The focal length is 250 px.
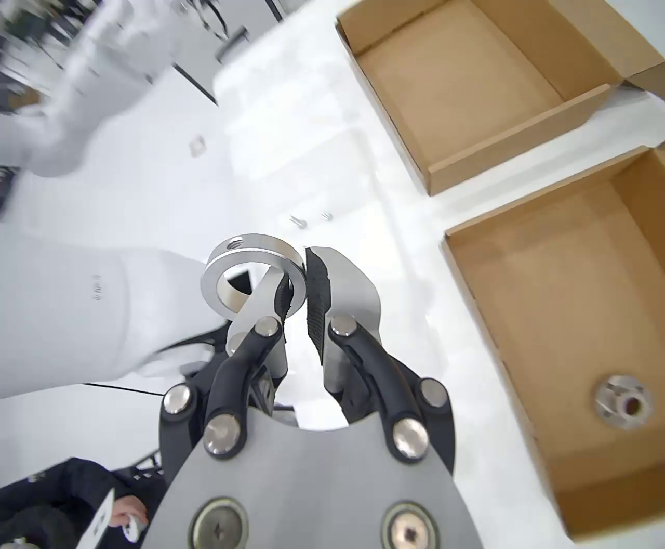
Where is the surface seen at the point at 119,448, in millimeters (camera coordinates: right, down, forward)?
(-1323, 1171, 1565)

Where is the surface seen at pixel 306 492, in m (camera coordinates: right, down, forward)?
(-0.003, 0.045, 0.049)

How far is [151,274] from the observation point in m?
0.404

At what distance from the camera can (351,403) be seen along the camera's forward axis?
0.084 m

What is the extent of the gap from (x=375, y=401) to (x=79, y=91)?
0.622 m

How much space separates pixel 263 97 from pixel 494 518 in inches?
29.76

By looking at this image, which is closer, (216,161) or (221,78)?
(221,78)

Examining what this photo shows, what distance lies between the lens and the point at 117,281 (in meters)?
0.359

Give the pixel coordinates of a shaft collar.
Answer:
[251,275]

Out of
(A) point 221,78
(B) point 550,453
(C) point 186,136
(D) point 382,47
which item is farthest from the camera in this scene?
(C) point 186,136

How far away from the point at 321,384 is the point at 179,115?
7.523 ft

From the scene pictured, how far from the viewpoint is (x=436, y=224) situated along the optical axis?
332 mm

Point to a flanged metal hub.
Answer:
[622, 402]

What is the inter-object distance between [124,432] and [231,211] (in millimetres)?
1586

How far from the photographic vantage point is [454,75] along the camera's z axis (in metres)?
0.341

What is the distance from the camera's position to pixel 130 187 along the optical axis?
199.2cm

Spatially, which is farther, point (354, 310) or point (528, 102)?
point (528, 102)

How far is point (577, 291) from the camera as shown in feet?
0.850

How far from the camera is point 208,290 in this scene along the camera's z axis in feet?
0.419
